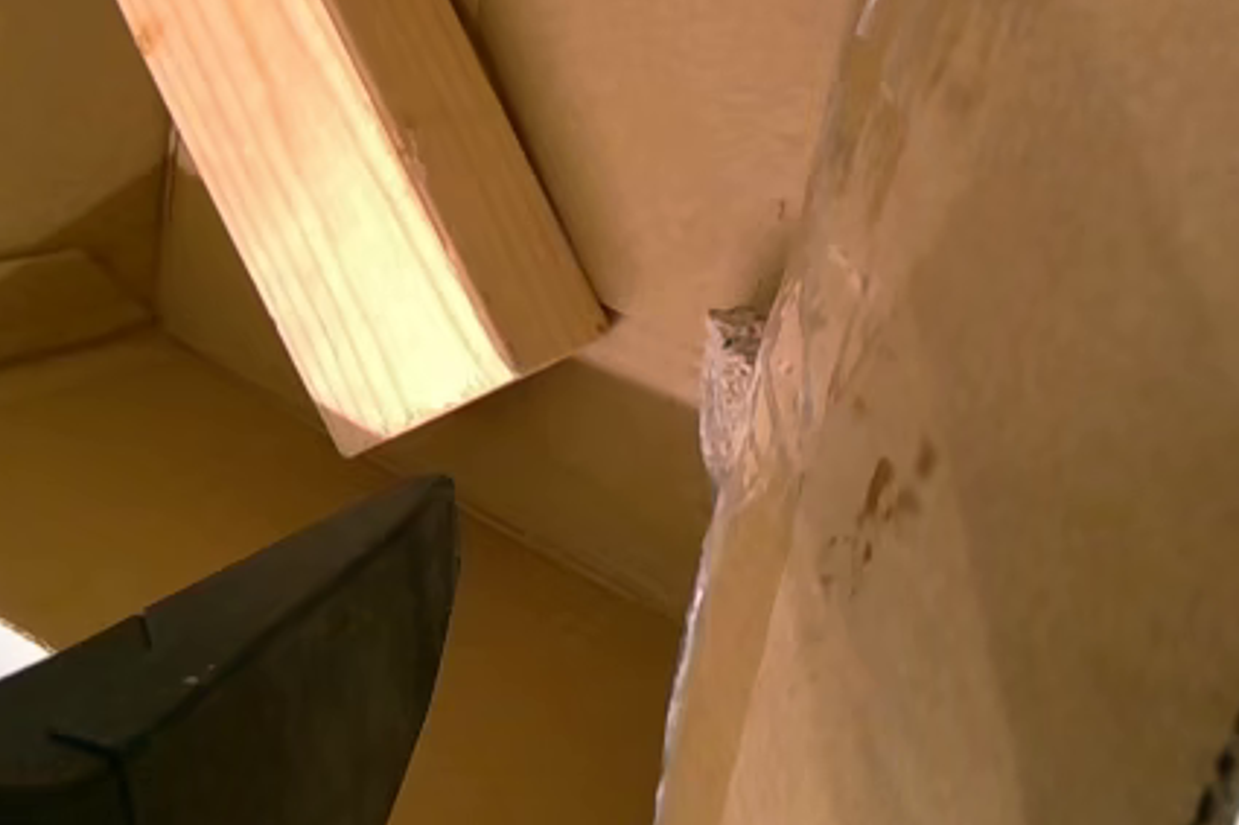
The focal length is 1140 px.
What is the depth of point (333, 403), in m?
0.258
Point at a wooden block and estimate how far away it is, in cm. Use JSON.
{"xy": [307, 51], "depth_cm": 23.5}
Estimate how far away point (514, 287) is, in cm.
24.1
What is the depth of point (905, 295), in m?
0.091
